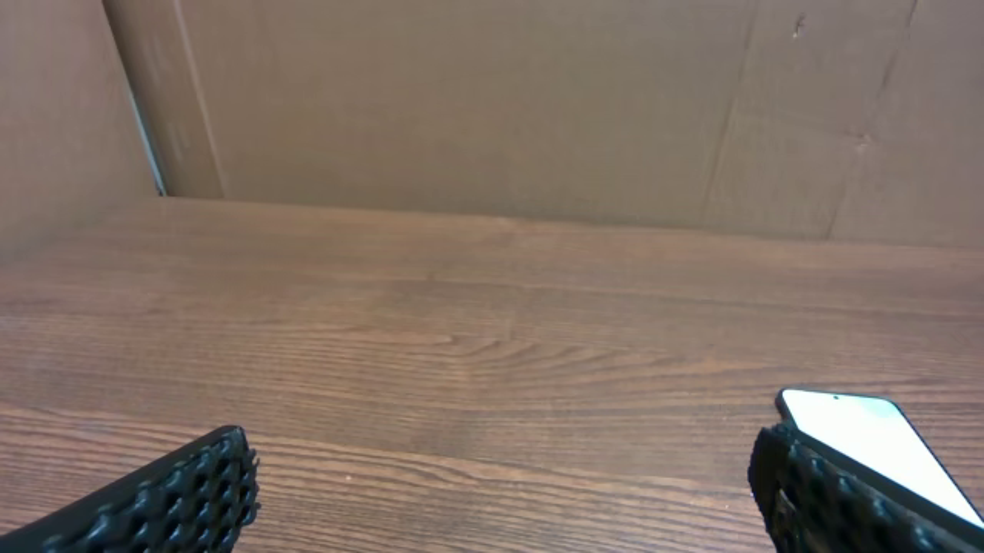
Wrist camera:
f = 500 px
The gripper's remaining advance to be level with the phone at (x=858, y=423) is 17.6 centimetres.
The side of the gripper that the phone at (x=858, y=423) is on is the right.
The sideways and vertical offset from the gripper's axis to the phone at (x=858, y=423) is 23.7 centimetres right and 15.3 centimetres down.
